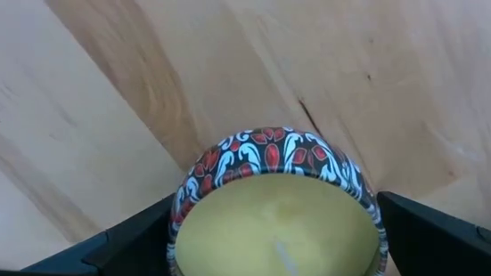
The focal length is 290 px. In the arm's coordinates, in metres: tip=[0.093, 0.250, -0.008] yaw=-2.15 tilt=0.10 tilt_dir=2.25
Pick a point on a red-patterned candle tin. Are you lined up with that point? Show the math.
Red-patterned candle tin: at (276, 240)
Going straight down, the gripper lands at: (289, 209)
Offset right in the picture ~ -0.005 m
Offset up in the picture ~ -0.010 m
Picture right, in the arm's axes = (cos(yaw), sin(yaw)) = (cos(-2.15), sin(-2.15)) = (-0.547, -0.837)
Picture up, in the arm's axes = (-sin(yaw), cos(yaw)) = (0.837, -0.547)
Move = offset right * picture right + offset up * picture up = -0.005 * (-0.547, -0.837) + (-0.010) * (0.837, -0.547) = (-0.006, 0.010) m
Goal = tip + move = (0.093, 0.250) + (-0.006, 0.010) = (0.087, 0.260) m
Length of the move = sqrt((-0.006)**2 + 0.010**2) = 0.012 m
Lined up (within 0.02 m)? 0.012 < 0.02, so yes
